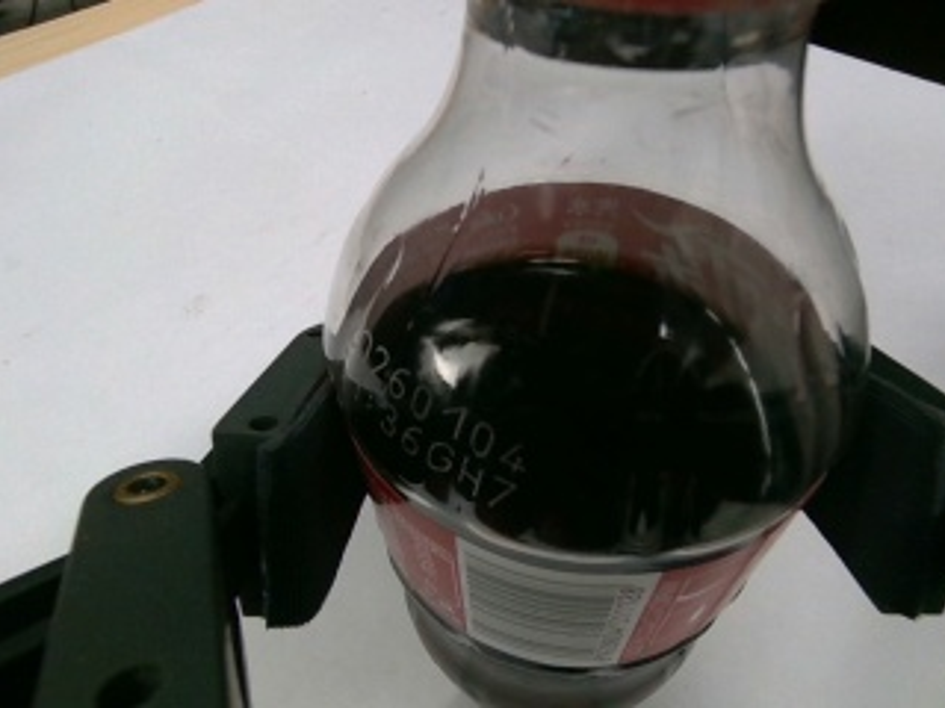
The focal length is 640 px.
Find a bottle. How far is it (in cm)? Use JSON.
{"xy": [598, 343], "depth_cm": 6.6}
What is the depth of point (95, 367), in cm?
22.3
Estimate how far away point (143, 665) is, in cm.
5.1
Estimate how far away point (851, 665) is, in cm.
17.4
